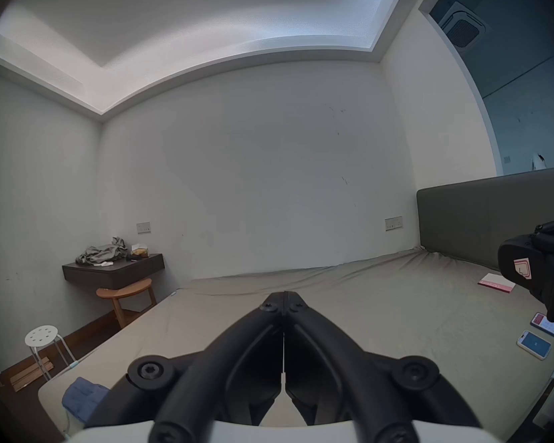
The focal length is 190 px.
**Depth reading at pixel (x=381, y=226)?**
1.39 m

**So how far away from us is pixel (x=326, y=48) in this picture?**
1.18 m

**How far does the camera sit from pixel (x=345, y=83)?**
1.34 m

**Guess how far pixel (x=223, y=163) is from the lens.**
1.43 m

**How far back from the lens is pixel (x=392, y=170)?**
1.36 m

